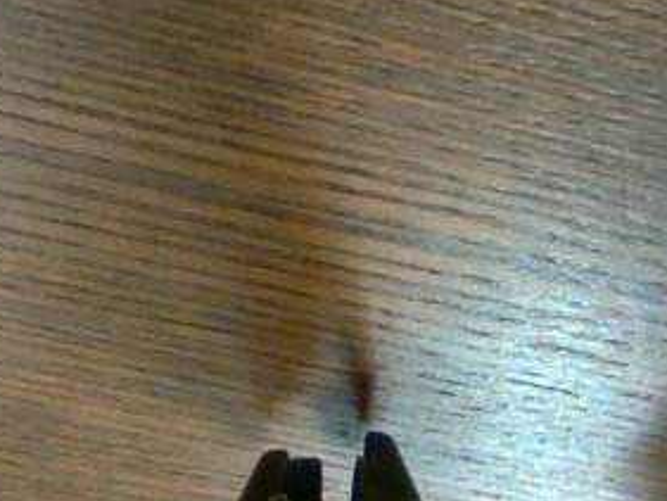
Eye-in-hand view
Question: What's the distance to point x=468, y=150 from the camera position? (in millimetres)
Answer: 79 mm.

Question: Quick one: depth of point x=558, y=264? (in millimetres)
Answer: 88 mm.

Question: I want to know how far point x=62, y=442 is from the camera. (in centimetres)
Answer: 10.4 cm.

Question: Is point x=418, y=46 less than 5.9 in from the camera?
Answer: Yes.

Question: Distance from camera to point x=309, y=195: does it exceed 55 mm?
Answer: Yes.

